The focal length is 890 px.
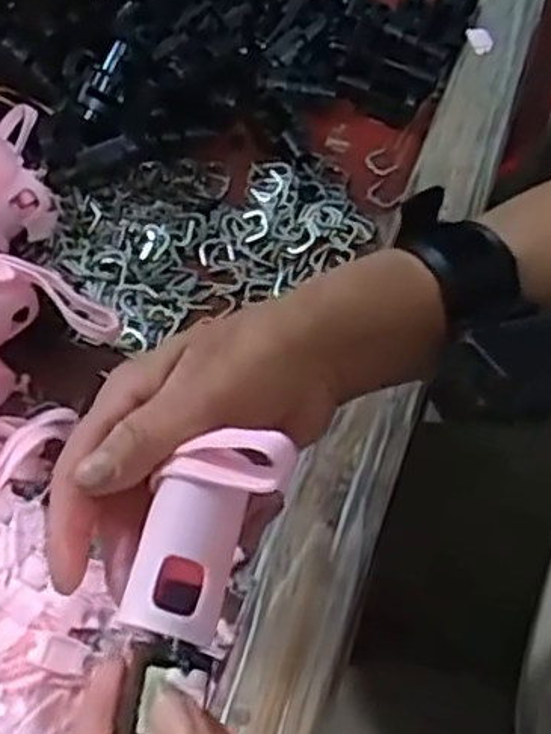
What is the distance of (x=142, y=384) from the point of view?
0.31m

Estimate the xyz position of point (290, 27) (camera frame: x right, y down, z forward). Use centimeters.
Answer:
(1.0, -22.0, 55.4)

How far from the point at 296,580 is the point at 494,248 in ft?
0.54

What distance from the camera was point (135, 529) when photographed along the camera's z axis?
32.3 centimetres

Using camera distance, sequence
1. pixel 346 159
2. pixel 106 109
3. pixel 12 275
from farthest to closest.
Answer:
pixel 346 159
pixel 106 109
pixel 12 275

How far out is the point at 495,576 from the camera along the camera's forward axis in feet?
1.98

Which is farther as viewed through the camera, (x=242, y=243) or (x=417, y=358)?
(x=242, y=243)

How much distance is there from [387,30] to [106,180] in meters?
0.22

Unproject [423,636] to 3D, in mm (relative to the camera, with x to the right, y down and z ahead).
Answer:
(95, 171, 606)

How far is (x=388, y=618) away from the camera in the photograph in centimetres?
60.9

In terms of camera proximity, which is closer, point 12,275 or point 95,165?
point 12,275

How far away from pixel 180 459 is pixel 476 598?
1.205ft

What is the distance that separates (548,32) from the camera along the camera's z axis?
2.861ft

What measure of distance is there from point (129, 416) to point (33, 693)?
146 millimetres

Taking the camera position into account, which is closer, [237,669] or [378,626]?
[237,669]

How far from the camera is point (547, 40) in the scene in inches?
34.58

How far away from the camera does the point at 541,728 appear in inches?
17.58

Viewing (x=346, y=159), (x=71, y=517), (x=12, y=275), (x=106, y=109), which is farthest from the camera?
(x=346, y=159)

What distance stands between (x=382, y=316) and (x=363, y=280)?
1.6 centimetres

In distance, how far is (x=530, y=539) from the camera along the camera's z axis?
0.60m

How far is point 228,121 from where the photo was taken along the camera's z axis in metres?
0.54

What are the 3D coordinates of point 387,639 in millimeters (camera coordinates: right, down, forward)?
(71, 173, 605)

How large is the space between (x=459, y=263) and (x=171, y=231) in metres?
0.21
